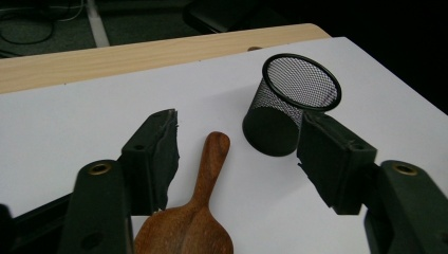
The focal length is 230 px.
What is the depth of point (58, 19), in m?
1.374
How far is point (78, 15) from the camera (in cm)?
143.2
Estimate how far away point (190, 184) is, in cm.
25.5
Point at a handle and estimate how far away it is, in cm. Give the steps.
Location: (217, 145)
Edges: (200, 165), (219, 172)
Span in pixels = sqrt((219 - 200)^2 + (172 - 165)^2) = 20 px
Real span: about 2.1 cm
Distance from the camera = focal length * real span / span in pixels = 230 * 2.1 / 20 = 24.1 cm
